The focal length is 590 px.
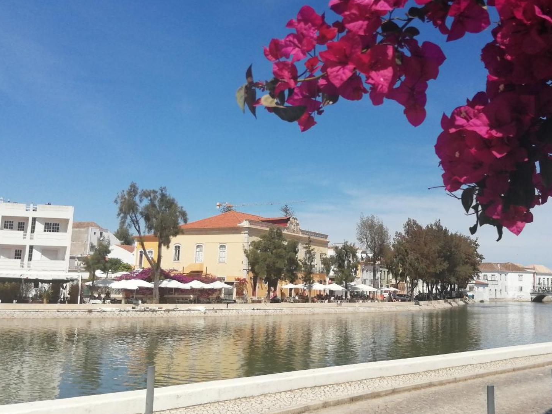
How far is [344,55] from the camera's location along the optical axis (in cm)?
161

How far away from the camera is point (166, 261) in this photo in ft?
217

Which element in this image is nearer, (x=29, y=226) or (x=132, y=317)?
(x=132, y=317)

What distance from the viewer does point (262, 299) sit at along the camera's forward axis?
171 feet

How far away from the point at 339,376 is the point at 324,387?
0.60 m

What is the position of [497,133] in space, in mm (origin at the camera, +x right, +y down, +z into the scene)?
(606, -201, 1586)

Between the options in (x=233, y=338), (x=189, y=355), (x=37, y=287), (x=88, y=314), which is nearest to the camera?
(x=189, y=355)

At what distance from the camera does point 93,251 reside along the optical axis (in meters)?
53.1

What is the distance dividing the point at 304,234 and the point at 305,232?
3.75 ft

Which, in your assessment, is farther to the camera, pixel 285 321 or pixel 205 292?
pixel 205 292

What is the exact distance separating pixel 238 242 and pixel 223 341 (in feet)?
120

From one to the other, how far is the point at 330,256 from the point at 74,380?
51286 millimetres

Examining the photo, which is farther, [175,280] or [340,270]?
[340,270]

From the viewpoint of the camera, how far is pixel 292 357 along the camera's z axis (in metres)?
20.7

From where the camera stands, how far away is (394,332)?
32111 mm

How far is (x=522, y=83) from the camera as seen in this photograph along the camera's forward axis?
1.65 meters

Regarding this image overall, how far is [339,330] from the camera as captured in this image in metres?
31.8

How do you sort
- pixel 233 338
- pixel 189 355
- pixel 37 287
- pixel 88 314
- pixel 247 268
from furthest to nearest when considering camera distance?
1. pixel 247 268
2. pixel 37 287
3. pixel 88 314
4. pixel 233 338
5. pixel 189 355

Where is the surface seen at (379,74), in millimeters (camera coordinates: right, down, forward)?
(281, -361, 1589)

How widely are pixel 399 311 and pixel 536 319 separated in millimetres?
12120

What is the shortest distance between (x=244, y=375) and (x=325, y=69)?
15.9 m

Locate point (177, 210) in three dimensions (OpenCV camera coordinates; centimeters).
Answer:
(-766, 28, 4690)

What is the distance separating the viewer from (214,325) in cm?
3316
